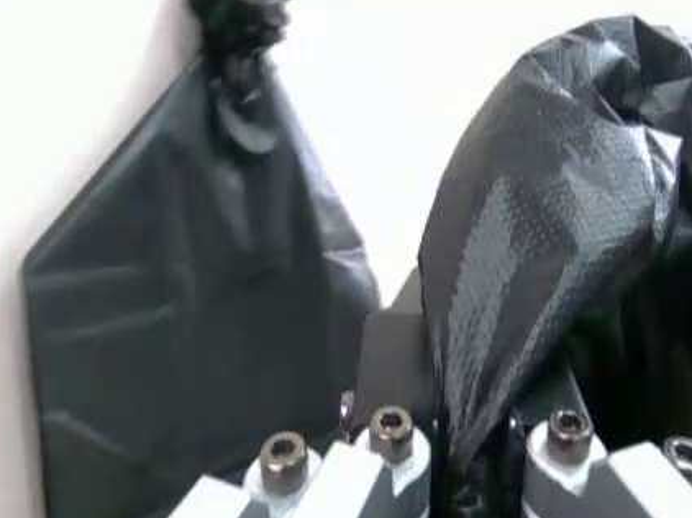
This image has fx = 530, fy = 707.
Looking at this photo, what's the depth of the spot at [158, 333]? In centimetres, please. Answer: Roughly 36.7 cm from the viewpoint.
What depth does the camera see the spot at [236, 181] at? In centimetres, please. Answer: That's 41.9 cm.
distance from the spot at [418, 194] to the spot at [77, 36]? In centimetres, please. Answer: About 37.2 cm apart.
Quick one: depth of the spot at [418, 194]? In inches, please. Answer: Around 24.7 in.
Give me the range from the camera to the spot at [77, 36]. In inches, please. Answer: The spot at [77, 36] sits about 14.2 in away.
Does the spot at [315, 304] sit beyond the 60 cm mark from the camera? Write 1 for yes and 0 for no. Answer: 0
